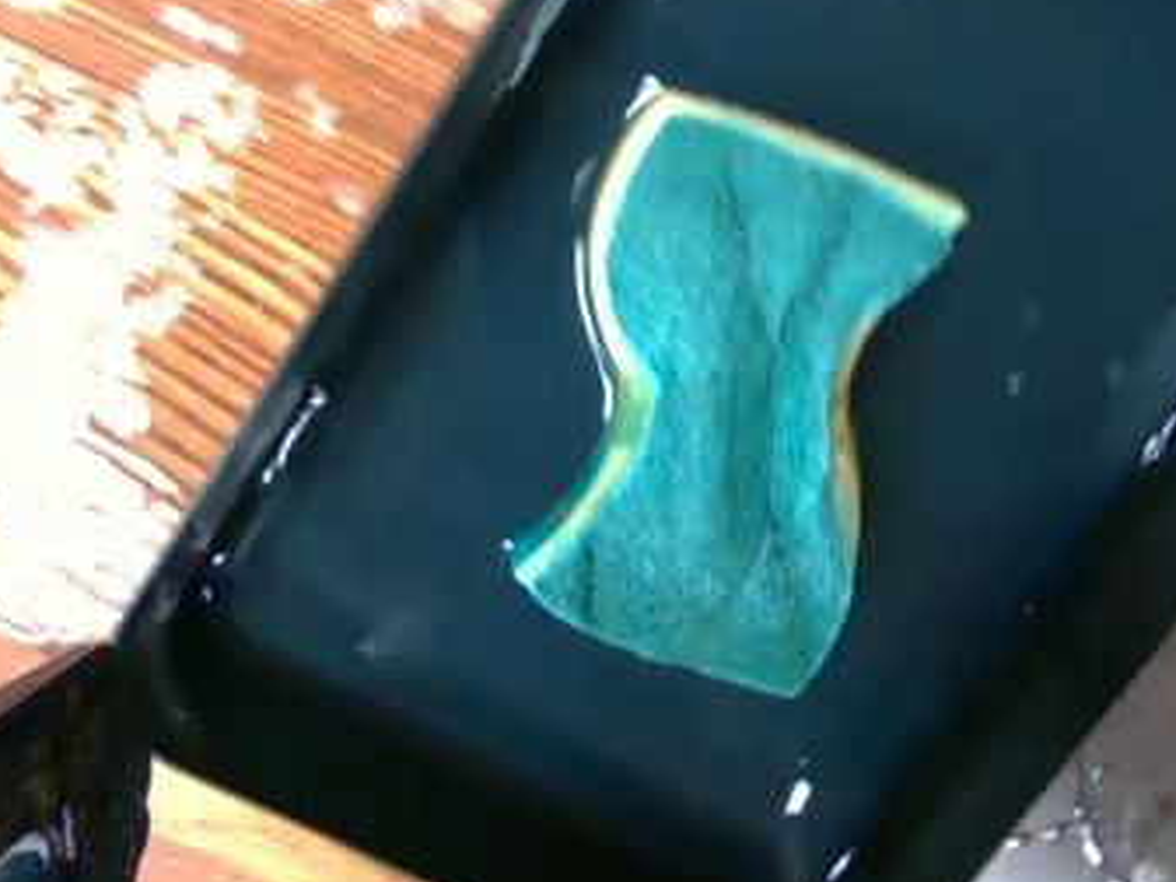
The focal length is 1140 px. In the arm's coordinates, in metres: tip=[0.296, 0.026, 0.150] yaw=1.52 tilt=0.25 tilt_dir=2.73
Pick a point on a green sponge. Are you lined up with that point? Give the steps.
Green sponge: pixel (761, 236)
Going straight down, the gripper lands at: (646, 331)
Error right in the picture ≈ 0.023 m
Error up in the picture ≈ 0.018 m
Picture right, in the arm's axes = (cos(yaw), sin(yaw)) = (cos(1.52), sin(1.52)) = (0.051, 0.999)
Picture up, in the arm's axes = (-sin(yaw), cos(yaw)) = (-0.999, 0.051)
Move = error right · picture right + error up · picture up = 0.023 · (0.051, 0.999) + 0.018 · (-0.999, 0.051) = (-0.017, 0.024) m
Goal = tip + move = (0.296, 0.026) + (-0.017, 0.024) = (0.279, 0.050) m
Length of the move = √((-0.017)² + 0.024²) = 0.029 m
Lined up (within 0.02 m)? 0.029 ≥ 0.02, so no
